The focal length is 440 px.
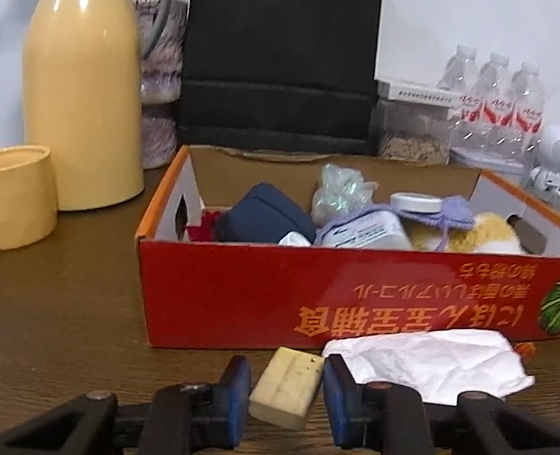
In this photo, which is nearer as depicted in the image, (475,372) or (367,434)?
(367,434)

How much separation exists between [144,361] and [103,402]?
160mm

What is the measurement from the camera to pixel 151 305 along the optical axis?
9.21 inches

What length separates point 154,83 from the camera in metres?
0.548

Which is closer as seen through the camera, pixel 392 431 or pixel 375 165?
pixel 392 431

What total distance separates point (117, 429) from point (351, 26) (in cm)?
55.1

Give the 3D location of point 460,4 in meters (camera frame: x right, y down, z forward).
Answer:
(0.290, -0.371, 0.609)

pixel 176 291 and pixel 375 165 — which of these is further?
pixel 375 165

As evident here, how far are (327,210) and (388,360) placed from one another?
21.5 cm

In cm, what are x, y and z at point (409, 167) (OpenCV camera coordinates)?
(13.7, -6.5, 45.1)

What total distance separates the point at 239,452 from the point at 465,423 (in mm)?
131

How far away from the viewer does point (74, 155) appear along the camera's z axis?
0.415 meters

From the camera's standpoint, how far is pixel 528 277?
0.249 m

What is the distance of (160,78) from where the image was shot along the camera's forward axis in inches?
21.66

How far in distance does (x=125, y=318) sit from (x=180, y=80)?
1.281 feet

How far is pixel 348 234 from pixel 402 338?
9.4 cm

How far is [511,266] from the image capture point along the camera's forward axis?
9.57 inches

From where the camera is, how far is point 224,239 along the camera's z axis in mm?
273

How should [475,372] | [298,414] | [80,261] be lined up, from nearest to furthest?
[298,414] → [475,372] → [80,261]

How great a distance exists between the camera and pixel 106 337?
254mm

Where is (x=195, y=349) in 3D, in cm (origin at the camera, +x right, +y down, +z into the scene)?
(-5.1, 7.2, 25.0)

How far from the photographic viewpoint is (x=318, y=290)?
0.237m

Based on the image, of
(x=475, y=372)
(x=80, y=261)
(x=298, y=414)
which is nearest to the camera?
(x=298, y=414)
